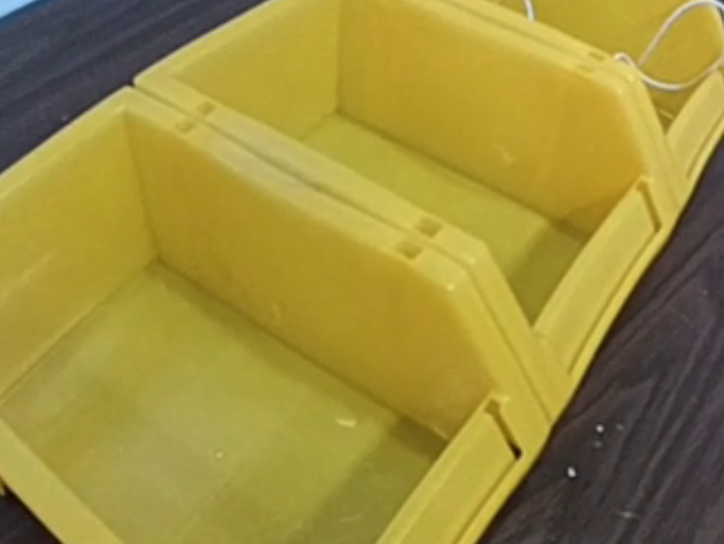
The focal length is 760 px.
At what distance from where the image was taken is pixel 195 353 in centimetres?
27.6

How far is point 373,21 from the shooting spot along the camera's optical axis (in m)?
0.319

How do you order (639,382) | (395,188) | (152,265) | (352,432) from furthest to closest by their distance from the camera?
(395,188)
(152,265)
(639,382)
(352,432)

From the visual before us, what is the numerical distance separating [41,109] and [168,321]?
0.545 feet

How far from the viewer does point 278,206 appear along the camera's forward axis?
8.88 inches

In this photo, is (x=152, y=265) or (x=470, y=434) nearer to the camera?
(x=470, y=434)

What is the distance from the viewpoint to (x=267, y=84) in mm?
311

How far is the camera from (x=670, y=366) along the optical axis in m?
0.282

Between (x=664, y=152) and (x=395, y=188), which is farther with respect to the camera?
(x=395, y=188)

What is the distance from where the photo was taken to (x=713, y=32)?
0.341 meters

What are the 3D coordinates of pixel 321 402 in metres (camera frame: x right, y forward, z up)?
(-0.015, 0.263, -0.045)

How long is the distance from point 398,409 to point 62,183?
0.448 ft

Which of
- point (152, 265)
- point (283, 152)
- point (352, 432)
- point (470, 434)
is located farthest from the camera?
point (152, 265)

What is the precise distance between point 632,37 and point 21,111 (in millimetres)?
323

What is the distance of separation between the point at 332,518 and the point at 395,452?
0.032 metres

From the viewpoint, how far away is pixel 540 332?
0.233 meters

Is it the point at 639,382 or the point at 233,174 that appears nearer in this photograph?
the point at 233,174

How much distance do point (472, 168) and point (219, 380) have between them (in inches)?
5.82

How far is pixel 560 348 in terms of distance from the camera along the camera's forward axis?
237 millimetres

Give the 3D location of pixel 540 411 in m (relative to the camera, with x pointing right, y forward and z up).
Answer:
(0.054, 0.223, -0.042)

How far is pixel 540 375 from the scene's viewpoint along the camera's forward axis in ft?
0.734

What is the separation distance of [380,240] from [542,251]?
0.414 feet

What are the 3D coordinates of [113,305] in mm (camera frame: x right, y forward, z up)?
(-97, 287, -12)
